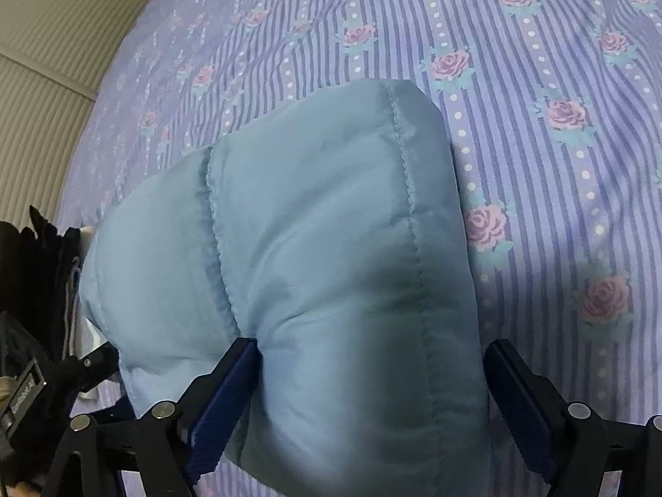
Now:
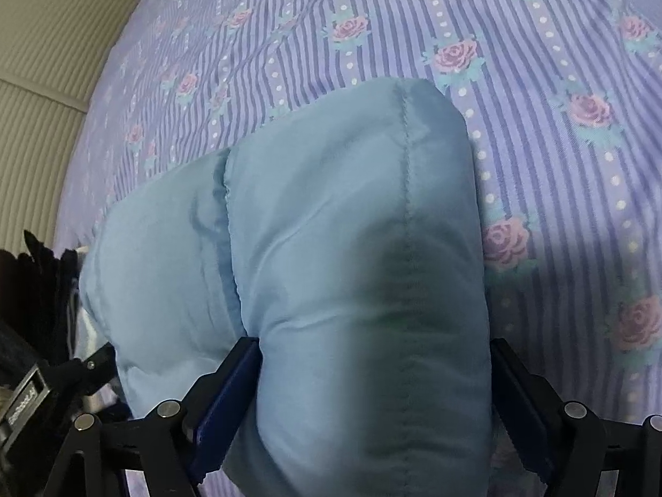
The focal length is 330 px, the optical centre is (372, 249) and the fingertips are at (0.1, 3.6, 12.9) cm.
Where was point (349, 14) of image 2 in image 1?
[359, 22]
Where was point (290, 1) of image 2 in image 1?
[305, 5]
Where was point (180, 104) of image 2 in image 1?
[195, 94]
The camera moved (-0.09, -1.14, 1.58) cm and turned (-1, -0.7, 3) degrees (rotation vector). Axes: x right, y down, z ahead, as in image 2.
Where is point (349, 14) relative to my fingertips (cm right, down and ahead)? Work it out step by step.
Same point in image 1: (359, 22)
Lens distortion: too large to triangulate
Estimated depth ≈ 14.4 cm
Right of the camera ≈ -1.2 cm
Down from the camera ≈ -12.6 cm
Offset = (right, down, depth) − fingertips = (-1.2, -12.6, 14.4) − (0.1, 3.6, 12.9) = (-1.3, -16.2, 1.5) cm
Between the fingers? no
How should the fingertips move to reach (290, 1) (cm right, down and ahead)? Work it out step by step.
Same point in image 1: (305, 5)
Lens distortion: too large to triangulate
Estimated depth ≈ 17.0 cm
Right of the camera ≈ -5.5 cm
Down from the camera ≈ -16.7 cm
Offset = (right, down, depth) − fingertips = (-5.5, -16.7, 17.0) − (0.1, 3.6, 12.9) = (-5.6, -20.3, 4.1) cm
Between the fingers? no
